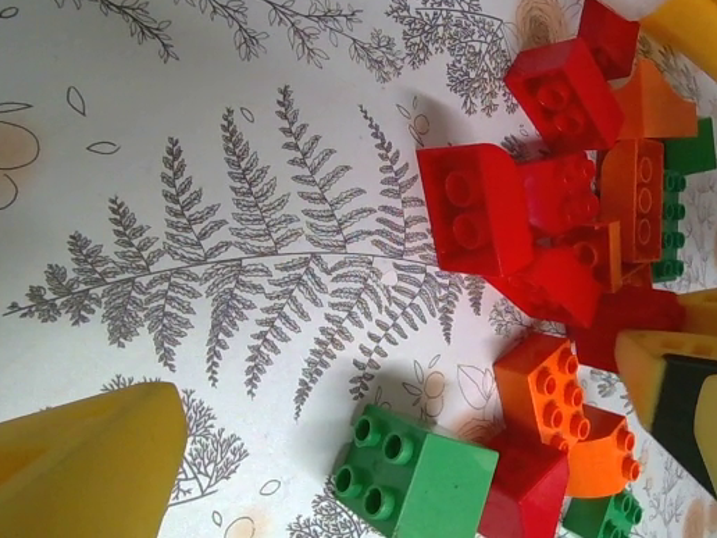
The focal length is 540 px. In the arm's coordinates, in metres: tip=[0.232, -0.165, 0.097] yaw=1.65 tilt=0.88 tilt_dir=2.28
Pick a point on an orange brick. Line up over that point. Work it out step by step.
Orange brick: pixel (541, 392)
Spot straight below the gripper: (232, 332)
Gap right in the image ≈ 0.119 m
Gap up in the image ≈ -0.041 m
Image right, in the arm's axes = (cos(yaw), sin(yaw)) = (cos(1.65), sin(1.65)) = (-0.079, 0.997)
Image up, in the arm's axes = (-sin(yaw), cos(yaw)) = (-0.997, -0.079)
Move = gap right × image right + gap up × image up = 0.119 × (-0.079, 0.997) + (-0.041) × (-0.997, -0.079) = (0.031, 0.122) m
New position = tip + move = (0.232, -0.165) + (0.031, 0.122) = (0.263, -0.043) m
Distance to move = √(0.031² + 0.122²) = 0.126 m
Lined up to begin with (within 0.02 m)? 0.126 ≥ 0.02, so no
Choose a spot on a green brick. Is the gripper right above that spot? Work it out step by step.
Green brick: pixel (417, 483)
Spot straight below the gripper: (232, 332)
Gap right in the image ≈ 0.042 m
Gap up in the image ≈ -0.048 m
Image right, in the arm's axes = (cos(yaw), sin(yaw)) = (cos(1.65), sin(1.65)) = (-0.079, 0.997)
Image up, in the arm's axes = (-sin(yaw), cos(yaw)) = (-0.997, -0.079)
Move = gap right × image right + gap up × image up = 0.042 × (-0.079, 0.997) + (-0.048) × (-0.997, -0.079) = (0.045, 0.046) m
New position = tip + move = (0.232, -0.165) + (0.045, 0.046) = (0.277, -0.119) m
Distance to move = √(0.045² + 0.046²) = 0.064 m
Lined up (within 0.02 m)? 0.064 ≥ 0.02, so no
